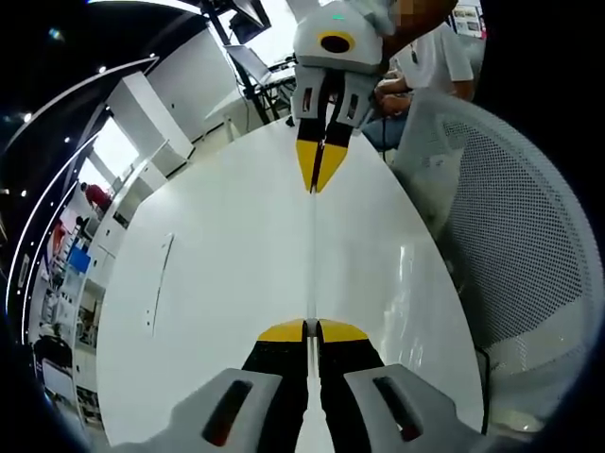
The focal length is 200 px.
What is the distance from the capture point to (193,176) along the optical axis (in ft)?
2.318

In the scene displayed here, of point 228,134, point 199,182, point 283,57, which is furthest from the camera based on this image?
point 283,57

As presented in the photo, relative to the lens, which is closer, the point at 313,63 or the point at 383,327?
the point at 313,63

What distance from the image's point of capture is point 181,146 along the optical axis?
11.520 feet

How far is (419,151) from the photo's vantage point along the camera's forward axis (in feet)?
0.910

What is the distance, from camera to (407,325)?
0.195 metres

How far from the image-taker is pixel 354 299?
9.40 inches

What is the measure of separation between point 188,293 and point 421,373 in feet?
1.376

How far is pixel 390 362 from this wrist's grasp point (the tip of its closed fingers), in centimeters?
15.1

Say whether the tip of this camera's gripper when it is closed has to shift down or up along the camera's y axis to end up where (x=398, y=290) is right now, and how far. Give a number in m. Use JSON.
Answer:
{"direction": "down", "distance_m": 0.029}

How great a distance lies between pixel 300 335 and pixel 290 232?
259 millimetres

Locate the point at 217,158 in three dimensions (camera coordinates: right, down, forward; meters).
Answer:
(-0.364, -0.281, 0.717)

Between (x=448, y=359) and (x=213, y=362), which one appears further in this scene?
(x=213, y=362)

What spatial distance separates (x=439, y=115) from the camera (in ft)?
0.704

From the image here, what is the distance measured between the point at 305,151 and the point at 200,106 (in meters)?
5.186

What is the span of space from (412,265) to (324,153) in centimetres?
18.0

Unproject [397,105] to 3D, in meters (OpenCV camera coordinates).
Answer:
(0.406, -0.554, 0.715)

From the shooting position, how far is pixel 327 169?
0.620 feet

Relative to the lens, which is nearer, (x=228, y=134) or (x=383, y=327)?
(x=383, y=327)

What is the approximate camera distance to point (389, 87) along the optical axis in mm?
788

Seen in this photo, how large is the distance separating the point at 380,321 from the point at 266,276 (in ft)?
0.604

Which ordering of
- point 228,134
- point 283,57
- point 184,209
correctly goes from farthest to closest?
point 283,57
point 228,134
point 184,209

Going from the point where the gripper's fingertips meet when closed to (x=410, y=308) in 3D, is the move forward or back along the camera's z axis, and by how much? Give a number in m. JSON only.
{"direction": "forward", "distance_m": 0.081}

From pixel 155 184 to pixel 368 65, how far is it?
3.481 m

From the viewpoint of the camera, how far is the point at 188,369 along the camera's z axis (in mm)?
239

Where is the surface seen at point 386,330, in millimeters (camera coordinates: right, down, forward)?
(93, 123, 201)

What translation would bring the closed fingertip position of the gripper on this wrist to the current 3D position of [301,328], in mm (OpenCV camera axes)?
(-1, 4, -28)
